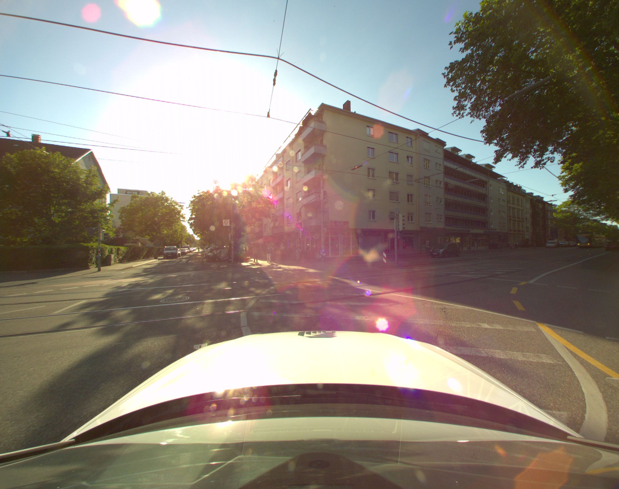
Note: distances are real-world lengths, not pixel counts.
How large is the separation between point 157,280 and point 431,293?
12.2m

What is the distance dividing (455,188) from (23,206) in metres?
57.3

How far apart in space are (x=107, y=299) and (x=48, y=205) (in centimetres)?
2043

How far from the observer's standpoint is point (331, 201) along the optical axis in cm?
2721

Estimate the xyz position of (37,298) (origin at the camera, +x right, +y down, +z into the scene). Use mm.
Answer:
(-9457, 1859, 7931)

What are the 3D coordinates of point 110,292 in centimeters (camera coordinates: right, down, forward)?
(-766, 182, 873)

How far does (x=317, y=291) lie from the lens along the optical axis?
8022 mm

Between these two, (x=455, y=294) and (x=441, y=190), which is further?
(x=441, y=190)

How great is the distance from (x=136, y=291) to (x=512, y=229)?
2904 inches

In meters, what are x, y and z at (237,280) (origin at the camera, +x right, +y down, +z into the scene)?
(-3.68, 1.77, 11.14)

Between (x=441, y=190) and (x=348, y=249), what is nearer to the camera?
(x=348, y=249)

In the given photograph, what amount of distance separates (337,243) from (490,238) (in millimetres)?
37647

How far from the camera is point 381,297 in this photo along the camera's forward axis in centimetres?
691

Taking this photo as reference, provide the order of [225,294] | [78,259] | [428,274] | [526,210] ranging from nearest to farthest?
1. [225,294]
2. [428,274]
3. [78,259]
4. [526,210]

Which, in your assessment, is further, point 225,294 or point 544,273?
point 544,273

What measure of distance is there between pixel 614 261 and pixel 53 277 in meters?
40.0

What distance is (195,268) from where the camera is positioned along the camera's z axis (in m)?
18.7

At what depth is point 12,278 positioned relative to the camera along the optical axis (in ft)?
47.9

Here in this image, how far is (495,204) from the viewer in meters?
51.2

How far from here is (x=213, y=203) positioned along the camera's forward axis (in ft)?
77.8

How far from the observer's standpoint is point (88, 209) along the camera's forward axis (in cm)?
2114

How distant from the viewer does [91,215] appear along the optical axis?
22.2m

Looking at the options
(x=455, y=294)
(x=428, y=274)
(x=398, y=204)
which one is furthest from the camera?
(x=398, y=204)
